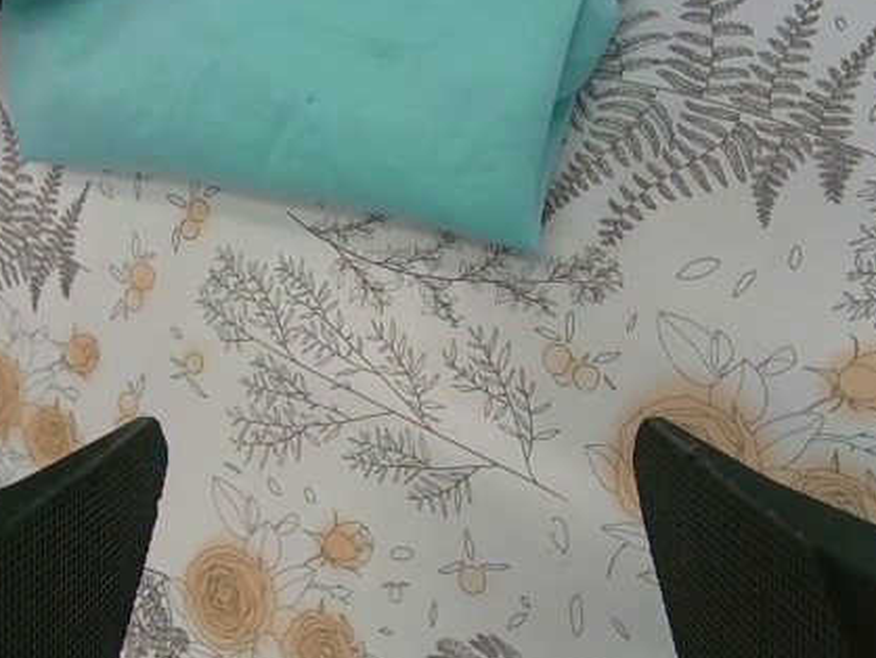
> sideways offset the teal cloth near (365,17) vs gripper
Answer in centimetres. A rough figure will do. Format: JSON Positive means right.
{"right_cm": -1}
> Along the line the hand is pointing, how far ahead of the fingertips does the teal cloth near (365,17) lie? Answer in centimetres. A rough figure will do. Format: JSON
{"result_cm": 15}
